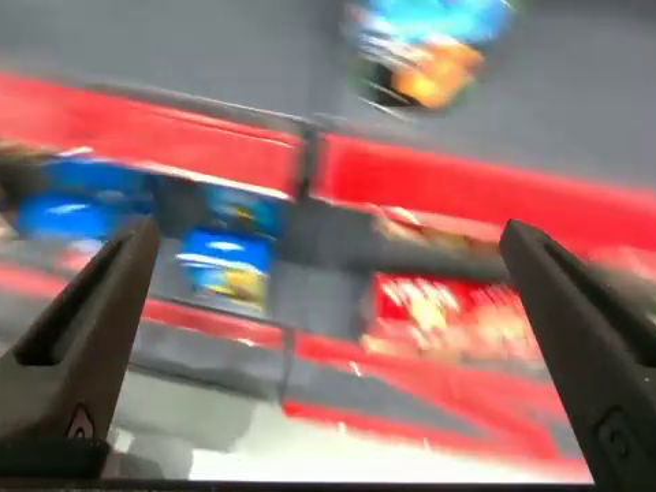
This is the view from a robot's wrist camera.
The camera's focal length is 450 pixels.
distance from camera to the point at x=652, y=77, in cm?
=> Somewhere near 28.5 centimeters.
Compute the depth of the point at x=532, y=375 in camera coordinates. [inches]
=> 24.5 inches from the camera.
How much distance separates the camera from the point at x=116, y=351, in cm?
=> Roughly 9.3 centimeters.
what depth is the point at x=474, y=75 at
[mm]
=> The depth is 272 millimeters.
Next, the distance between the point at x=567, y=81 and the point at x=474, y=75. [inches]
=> That's roughly 2.3 inches.
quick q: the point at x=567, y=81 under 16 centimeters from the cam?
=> no
